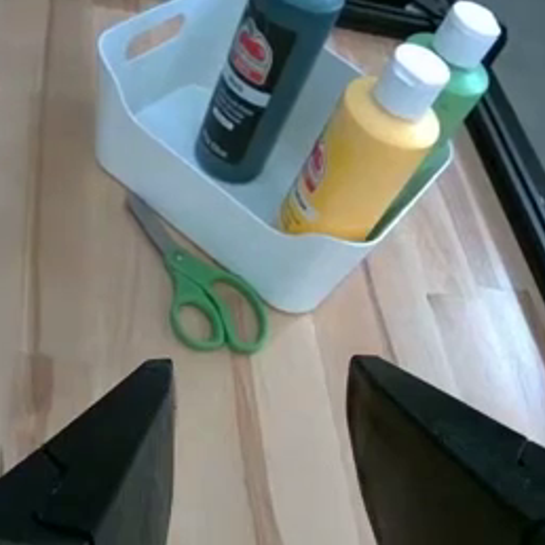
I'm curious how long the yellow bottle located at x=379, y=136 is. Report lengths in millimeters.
It measures roughly 101 mm.
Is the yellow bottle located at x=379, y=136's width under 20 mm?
no
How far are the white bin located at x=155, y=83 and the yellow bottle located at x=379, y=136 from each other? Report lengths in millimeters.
Best guess: 208 mm.
